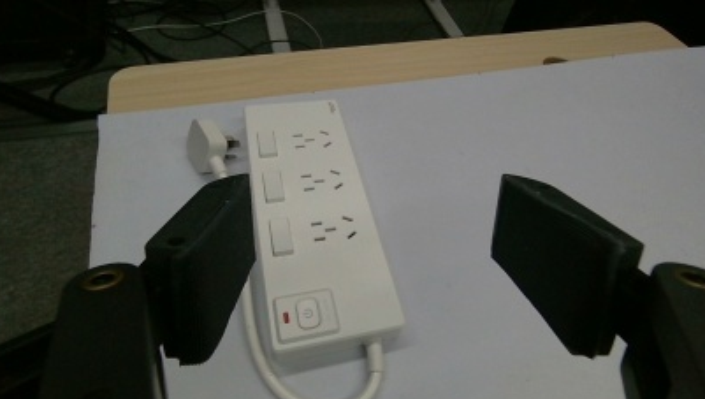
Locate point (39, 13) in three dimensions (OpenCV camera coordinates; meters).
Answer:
(-0.954, -0.568, 1.133)

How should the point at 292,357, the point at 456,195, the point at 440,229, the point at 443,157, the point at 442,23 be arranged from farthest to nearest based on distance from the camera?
1. the point at 442,23
2. the point at 443,157
3. the point at 456,195
4. the point at 440,229
5. the point at 292,357

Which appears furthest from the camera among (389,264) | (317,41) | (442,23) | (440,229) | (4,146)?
(442,23)

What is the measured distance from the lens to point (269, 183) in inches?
11.35

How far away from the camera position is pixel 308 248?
0.861 ft

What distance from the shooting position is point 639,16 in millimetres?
1028

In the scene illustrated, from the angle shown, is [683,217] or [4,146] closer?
[683,217]

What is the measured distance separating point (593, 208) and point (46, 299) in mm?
1056

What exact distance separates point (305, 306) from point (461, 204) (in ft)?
0.544

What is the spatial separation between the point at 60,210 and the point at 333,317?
1.044 metres

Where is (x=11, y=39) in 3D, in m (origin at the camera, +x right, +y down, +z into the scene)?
(-1.068, -0.501, 1.166)

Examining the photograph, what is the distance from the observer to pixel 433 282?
0.934 ft

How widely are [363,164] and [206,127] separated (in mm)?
135

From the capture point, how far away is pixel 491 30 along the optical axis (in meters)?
1.603

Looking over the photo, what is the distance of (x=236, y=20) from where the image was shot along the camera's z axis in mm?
1496

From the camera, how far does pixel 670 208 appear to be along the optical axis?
1.143ft

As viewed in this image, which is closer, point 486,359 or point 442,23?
point 486,359

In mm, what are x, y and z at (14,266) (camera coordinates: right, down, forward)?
(-790, 156, 875)

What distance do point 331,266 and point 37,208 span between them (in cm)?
106.4

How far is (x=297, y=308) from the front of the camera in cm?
23.6

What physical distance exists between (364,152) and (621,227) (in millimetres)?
232

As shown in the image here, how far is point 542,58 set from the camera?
510 mm
